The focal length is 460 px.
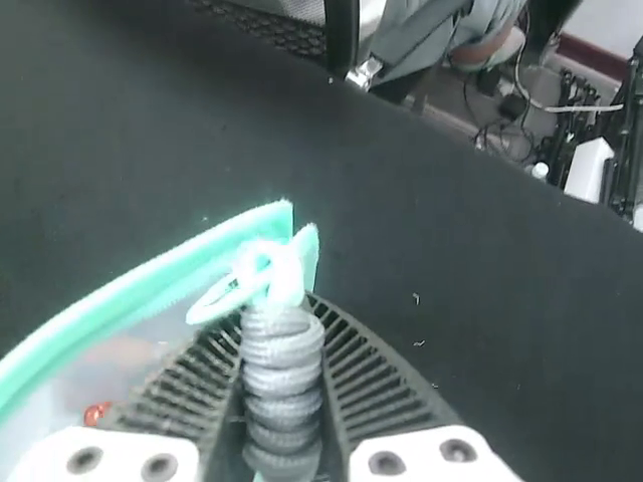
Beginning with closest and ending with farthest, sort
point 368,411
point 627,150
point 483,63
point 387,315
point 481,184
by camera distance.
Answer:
1. point 368,411
2. point 387,315
3. point 481,184
4. point 627,150
5. point 483,63

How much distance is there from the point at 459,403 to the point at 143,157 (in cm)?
31.5

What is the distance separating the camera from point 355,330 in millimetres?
113

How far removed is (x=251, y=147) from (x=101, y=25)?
0.653ft

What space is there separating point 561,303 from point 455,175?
0.448 feet

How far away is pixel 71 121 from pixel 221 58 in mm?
146

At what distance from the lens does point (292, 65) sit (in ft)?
1.457

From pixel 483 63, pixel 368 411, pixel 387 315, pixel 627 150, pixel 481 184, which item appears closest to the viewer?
pixel 368 411

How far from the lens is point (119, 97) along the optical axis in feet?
1.337

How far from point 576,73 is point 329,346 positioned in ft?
5.793

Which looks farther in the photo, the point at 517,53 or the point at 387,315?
the point at 517,53

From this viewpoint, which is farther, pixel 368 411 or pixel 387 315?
pixel 387 315

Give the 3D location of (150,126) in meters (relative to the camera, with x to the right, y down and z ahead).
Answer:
(-0.145, -0.095, 0.399)

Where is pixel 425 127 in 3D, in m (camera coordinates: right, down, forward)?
(0.102, -0.102, 0.428)

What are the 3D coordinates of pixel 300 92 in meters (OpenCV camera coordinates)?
(-0.014, -0.135, 0.431)

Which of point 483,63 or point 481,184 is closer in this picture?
point 481,184

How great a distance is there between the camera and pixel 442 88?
1.469 metres

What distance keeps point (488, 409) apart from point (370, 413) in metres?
0.278

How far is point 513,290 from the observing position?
0.367 m

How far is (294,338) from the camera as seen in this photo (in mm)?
104

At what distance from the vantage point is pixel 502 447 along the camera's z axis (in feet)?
1.038

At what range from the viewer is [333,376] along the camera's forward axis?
101 millimetres

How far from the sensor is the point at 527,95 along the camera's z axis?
1.479 metres
